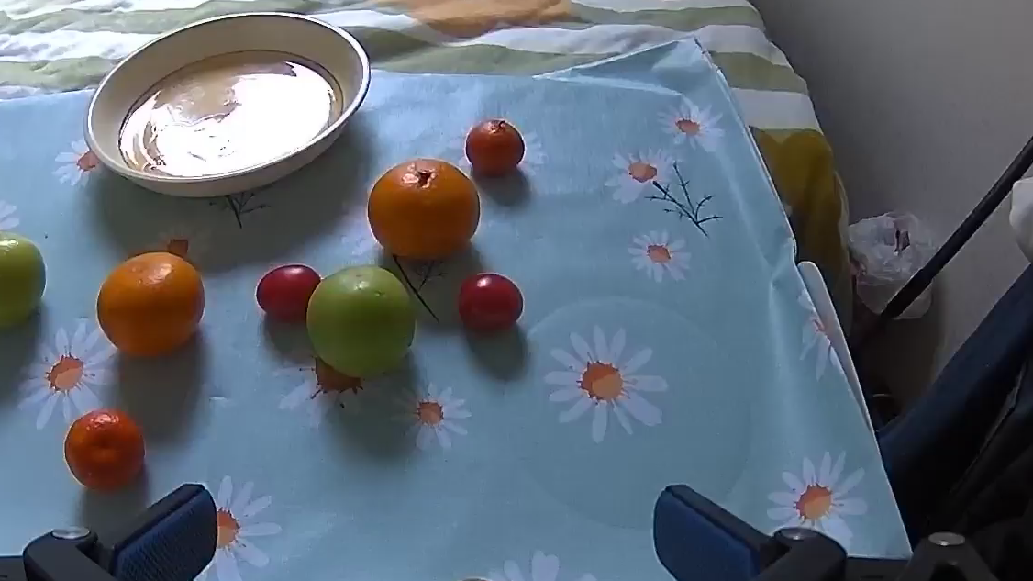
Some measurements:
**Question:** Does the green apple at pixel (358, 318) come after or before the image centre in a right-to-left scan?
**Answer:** After

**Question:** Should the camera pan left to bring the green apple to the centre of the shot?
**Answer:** Yes

